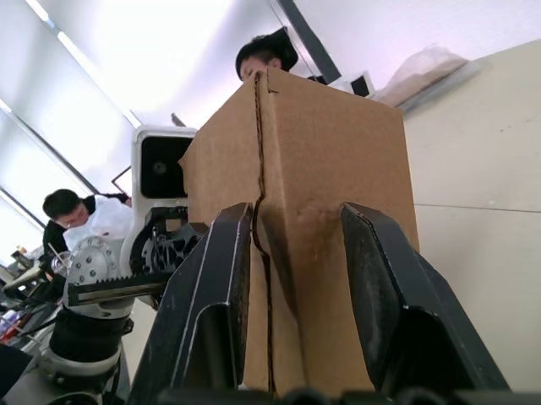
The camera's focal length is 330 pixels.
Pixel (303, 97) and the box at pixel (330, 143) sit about 1.7 cm from each other.
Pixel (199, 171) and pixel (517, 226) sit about 26.2 cm from each other.
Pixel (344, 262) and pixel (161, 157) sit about 14.4 cm from each other.
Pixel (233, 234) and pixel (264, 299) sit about 3.4 cm from each other.
